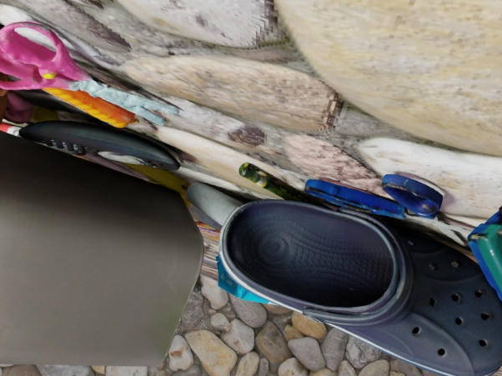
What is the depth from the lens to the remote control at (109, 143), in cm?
64.8
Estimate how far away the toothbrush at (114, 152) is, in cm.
73.5
